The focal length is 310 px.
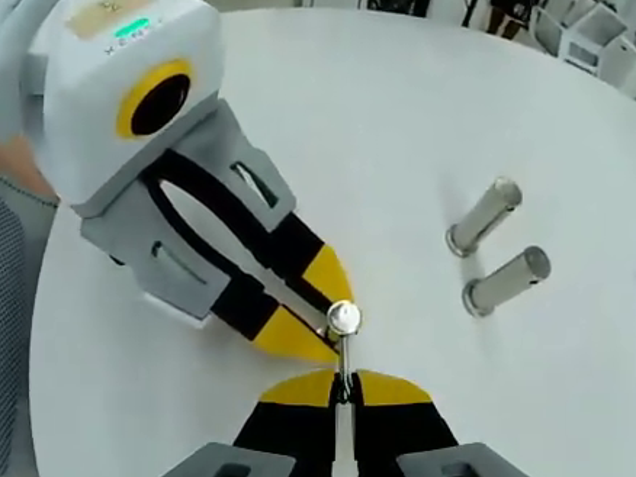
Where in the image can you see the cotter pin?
[344, 361]

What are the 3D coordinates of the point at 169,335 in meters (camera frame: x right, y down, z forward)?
(-0.090, 0.058, 0.162)

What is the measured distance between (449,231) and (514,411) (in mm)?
135

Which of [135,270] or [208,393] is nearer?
[135,270]

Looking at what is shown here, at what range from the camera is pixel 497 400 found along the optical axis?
15.0 cm

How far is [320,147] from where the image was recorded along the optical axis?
0.757 feet

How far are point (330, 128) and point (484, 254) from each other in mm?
155

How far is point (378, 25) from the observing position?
34.5cm

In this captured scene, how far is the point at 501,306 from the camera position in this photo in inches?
7.04

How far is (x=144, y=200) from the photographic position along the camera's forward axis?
104 millimetres

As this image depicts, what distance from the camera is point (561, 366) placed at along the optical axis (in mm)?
158

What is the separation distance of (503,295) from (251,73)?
11.50 inches

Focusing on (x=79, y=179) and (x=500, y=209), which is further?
(x=500, y=209)

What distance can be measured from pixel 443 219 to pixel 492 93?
0.213 metres

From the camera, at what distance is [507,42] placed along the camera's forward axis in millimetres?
380

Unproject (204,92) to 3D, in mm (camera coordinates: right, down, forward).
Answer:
(-40, -51, 93)

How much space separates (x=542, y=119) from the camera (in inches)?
11.06

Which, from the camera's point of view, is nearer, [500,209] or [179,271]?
[179,271]
